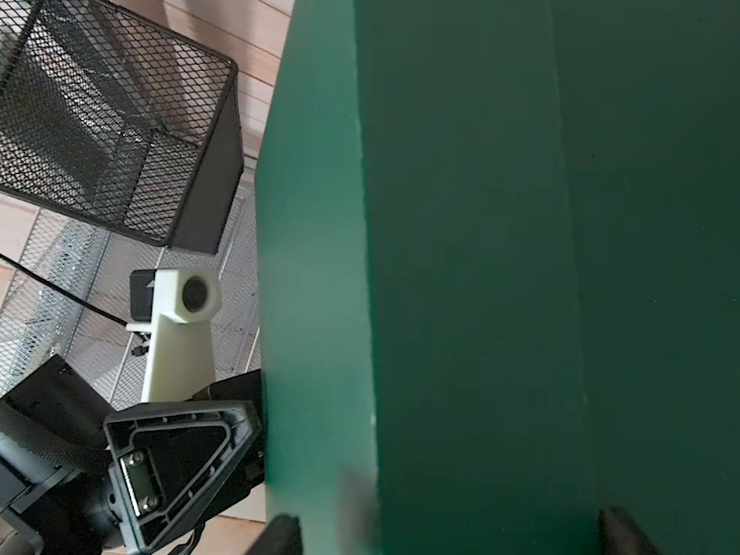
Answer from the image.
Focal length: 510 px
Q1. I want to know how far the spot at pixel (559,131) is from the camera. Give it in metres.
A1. Close to 0.08 metres.

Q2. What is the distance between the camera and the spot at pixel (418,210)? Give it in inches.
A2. Maybe 3 inches.

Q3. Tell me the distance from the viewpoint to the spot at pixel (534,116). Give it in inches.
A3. The depth is 3 inches.

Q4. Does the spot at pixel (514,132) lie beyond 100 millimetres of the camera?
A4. no

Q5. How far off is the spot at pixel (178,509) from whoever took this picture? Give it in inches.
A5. It's roughly 10 inches from the lens.

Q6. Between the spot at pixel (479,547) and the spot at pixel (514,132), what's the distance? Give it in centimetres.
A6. I get 6 centimetres.

